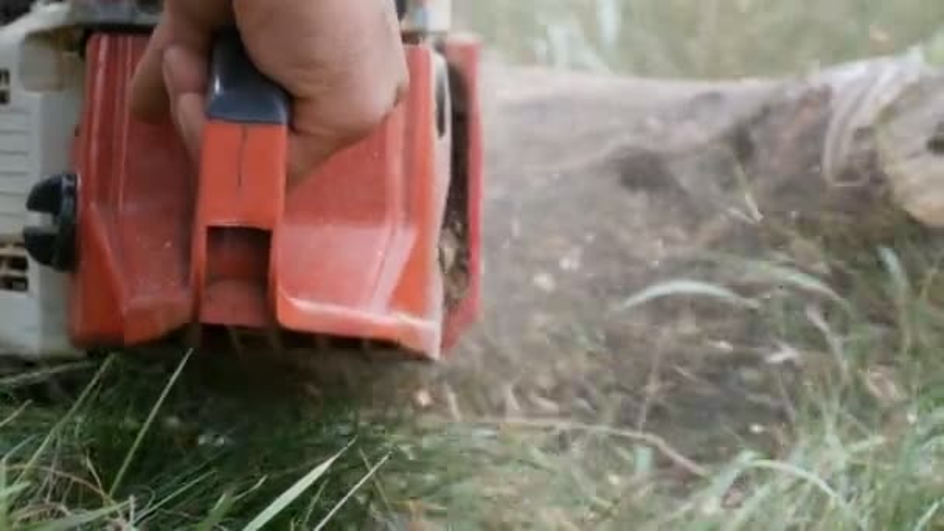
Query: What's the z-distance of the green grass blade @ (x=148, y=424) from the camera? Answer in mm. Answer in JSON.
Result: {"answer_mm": 1054}
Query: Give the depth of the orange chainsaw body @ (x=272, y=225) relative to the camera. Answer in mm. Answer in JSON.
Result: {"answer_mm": 975}
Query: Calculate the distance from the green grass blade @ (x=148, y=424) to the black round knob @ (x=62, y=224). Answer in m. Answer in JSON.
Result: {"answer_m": 0.096}
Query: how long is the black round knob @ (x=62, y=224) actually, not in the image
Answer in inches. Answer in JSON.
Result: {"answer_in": 1.6}
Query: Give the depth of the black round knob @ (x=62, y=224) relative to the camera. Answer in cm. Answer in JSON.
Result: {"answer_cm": 106.8}
